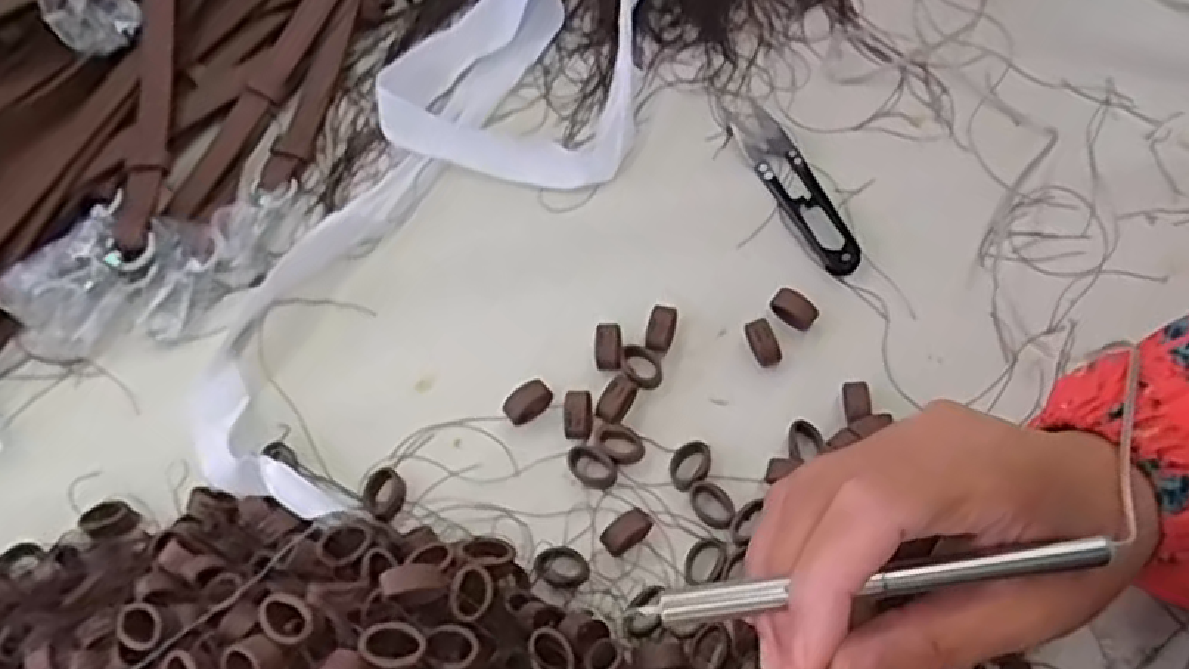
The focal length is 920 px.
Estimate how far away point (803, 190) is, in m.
0.44
